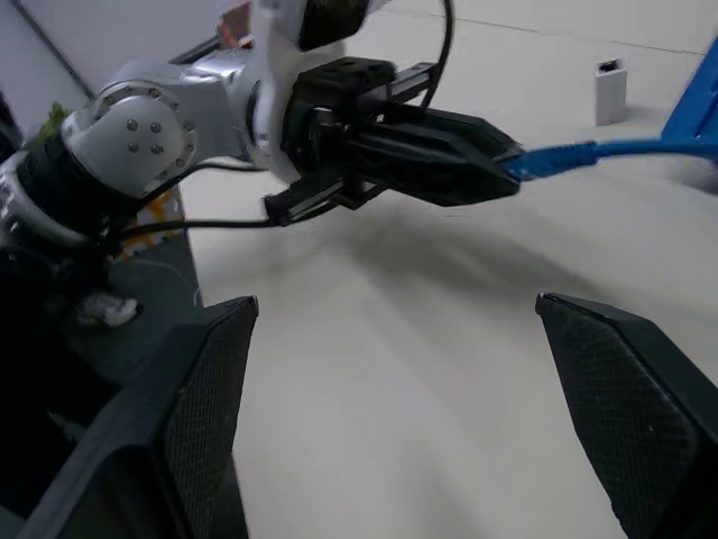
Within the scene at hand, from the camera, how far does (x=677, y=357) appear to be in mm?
68

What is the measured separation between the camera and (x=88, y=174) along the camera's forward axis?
241 mm

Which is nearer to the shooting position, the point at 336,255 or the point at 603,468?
the point at 603,468

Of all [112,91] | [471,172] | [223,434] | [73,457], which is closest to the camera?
[73,457]

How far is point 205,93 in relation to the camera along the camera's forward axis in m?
0.23

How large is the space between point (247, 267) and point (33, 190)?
138 millimetres

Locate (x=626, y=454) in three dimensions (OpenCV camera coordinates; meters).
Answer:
(0.044, 0.029, 0.070)

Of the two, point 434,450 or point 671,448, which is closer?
point 671,448

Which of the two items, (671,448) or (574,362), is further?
(574,362)

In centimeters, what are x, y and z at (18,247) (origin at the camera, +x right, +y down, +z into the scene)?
(-19.6, -1.5, 25.4)

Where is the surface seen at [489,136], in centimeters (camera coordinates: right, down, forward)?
(5.4, -5.5, 17.7)

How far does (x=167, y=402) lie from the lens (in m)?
0.06

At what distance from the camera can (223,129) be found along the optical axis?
24.3 centimetres

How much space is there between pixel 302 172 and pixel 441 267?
0.10m

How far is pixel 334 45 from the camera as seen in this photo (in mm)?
197

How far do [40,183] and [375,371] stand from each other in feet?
0.69

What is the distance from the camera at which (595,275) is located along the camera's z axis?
220 millimetres

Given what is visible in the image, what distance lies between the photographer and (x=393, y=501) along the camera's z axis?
0.18 meters

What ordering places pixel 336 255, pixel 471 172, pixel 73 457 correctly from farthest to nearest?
1. pixel 336 255
2. pixel 471 172
3. pixel 73 457

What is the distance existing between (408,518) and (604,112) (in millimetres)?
268

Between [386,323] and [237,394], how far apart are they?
0.17 m

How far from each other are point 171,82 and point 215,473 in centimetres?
21.4

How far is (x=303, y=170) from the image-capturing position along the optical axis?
207 millimetres
